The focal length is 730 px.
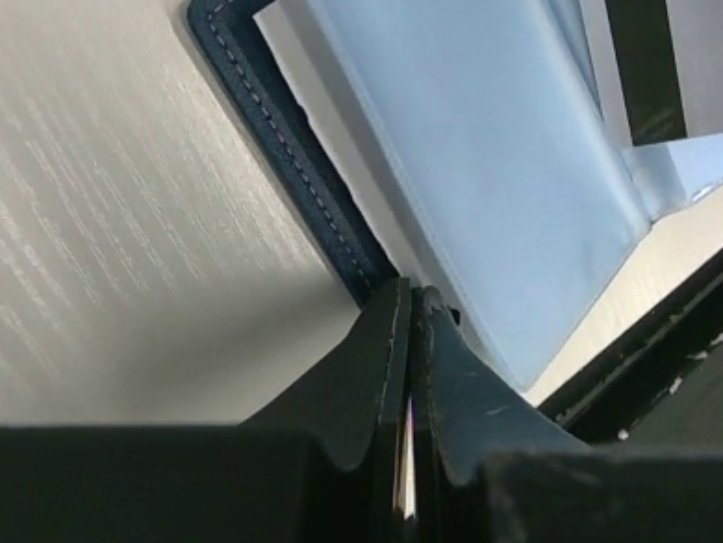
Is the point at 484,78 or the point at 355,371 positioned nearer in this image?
the point at 355,371

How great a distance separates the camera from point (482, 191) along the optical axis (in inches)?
5.99

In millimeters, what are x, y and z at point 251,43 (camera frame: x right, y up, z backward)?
(-20, 42, -132)

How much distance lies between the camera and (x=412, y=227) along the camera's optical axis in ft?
0.488

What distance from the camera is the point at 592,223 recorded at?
0.168m

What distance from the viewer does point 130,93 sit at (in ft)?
0.414

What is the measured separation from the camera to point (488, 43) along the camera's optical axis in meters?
0.147

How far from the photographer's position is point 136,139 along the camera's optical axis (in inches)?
5.03

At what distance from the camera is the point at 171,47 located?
0.128 m

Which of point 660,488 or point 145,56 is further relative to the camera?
point 145,56

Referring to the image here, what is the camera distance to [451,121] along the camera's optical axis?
146mm

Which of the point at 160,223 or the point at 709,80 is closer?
the point at 160,223

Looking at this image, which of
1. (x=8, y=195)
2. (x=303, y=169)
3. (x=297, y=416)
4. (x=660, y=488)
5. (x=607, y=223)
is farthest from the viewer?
(x=607, y=223)

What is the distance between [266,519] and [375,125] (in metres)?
0.114

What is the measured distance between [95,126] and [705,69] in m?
0.125

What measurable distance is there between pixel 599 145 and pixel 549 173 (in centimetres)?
1.7

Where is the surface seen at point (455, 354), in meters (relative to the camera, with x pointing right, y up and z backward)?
(0.013, -0.012, -0.104)

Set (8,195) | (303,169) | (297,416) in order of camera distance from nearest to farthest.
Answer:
(297,416)
(8,195)
(303,169)

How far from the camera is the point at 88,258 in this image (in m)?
0.127

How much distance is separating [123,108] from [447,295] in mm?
74

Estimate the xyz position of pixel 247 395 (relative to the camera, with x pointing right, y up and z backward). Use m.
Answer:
(-0.022, -0.024, -0.145)

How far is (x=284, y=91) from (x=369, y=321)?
0.047 metres

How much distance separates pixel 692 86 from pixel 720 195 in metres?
0.062
